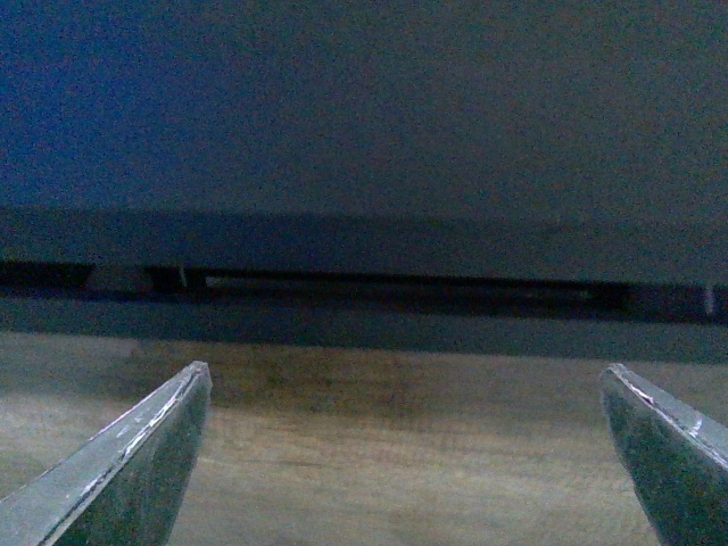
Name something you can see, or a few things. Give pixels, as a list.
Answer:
- wood-grain panel (398, 456)

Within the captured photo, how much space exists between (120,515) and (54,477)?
0.039 ft

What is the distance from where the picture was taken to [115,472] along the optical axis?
0.069m

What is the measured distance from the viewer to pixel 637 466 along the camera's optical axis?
8.9 centimetres

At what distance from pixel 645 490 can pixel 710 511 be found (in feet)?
0.048

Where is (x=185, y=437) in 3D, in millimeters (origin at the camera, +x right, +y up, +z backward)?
(-35, -32, -90)

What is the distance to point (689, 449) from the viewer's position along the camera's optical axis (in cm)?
7.6

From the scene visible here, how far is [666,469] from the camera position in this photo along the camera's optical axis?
0.269ft

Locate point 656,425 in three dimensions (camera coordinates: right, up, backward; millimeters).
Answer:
(54, -27, -83)

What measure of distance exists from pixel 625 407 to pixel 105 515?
97mm

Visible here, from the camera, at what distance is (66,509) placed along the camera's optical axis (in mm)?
61

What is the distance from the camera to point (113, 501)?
0.224 feet

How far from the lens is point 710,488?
0.073 meters

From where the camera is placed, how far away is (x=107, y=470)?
6.8 cm
